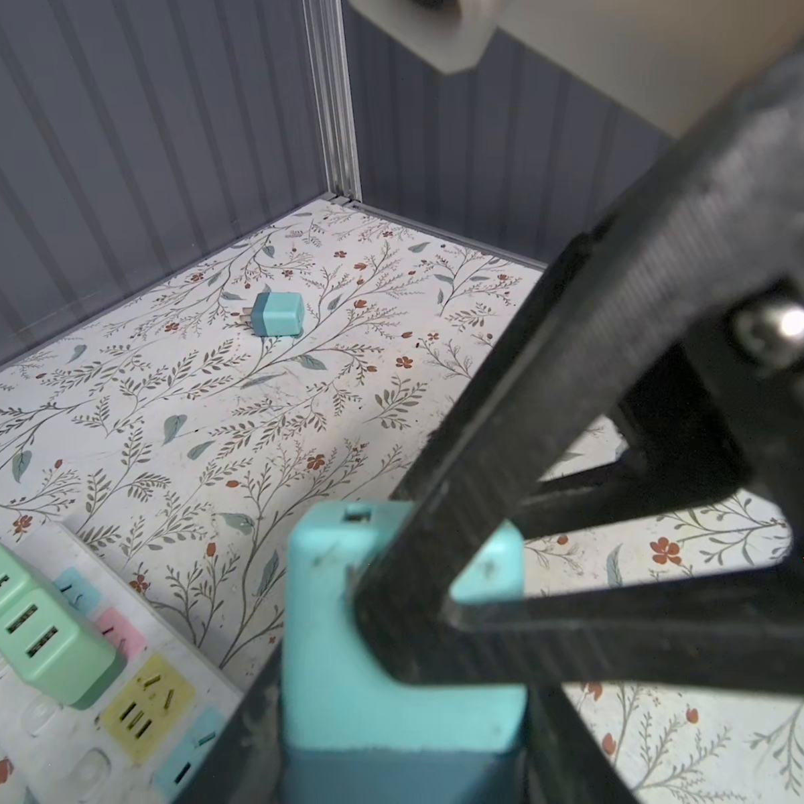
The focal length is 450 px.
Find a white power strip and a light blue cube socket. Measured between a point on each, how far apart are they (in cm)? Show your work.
White power strip: at (85, 755), depth: about 20.8 cm
Light blue cube socket: at (277, 308), depth: about 45.0 cm
Gap in the image plane: about 24.1 cm
Depth gap = 45.0 - 20.8 = 24.2 cm
Straight-line distance = sqrt(gap in the image plane^2 + depth gap^2) = sqrt(24.1^2 + 24.2^2) = 34.2 cm
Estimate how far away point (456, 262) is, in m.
0.543
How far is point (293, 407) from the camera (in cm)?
39.6
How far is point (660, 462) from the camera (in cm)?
10.5
